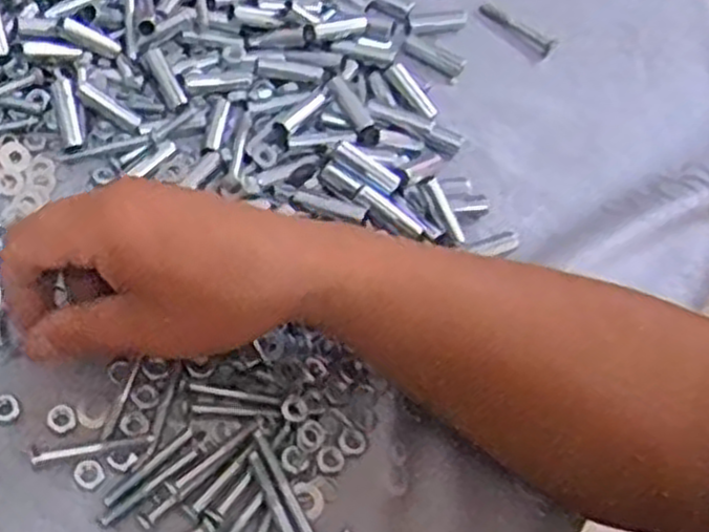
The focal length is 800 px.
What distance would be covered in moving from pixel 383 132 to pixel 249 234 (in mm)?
152

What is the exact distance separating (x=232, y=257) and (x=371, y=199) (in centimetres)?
12.9

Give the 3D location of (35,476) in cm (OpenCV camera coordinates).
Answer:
(-14.2, 9.5, 34.0)

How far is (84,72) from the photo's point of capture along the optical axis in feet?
1.433

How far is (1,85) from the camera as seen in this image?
416mm

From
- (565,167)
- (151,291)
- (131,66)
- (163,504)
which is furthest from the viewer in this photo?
(565,167)

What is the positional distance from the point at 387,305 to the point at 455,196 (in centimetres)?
14.3

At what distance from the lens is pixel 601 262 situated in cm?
47.3

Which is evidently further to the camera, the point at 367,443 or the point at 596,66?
the point at 596,66

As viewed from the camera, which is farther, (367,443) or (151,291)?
(367,443)

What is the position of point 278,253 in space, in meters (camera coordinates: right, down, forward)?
(-0.031, -0.005, 0.325)

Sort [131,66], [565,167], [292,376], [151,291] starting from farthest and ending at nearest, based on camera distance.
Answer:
[565,167] > [131,66] > [292,376] > [151,291]

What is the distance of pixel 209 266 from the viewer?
31.5cm

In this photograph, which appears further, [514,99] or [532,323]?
[514,99]

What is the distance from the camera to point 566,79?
53.9cm

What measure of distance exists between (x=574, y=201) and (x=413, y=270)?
178mm

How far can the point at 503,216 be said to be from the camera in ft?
1.555

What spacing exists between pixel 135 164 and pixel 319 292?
157 mm

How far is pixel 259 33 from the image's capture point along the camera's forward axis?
49.2 cm

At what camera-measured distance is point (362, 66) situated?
49.4cm

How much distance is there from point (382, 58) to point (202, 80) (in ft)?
0.361

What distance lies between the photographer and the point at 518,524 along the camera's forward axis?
390 mm

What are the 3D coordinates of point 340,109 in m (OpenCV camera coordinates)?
(-0.009, -0.091, 0.470)
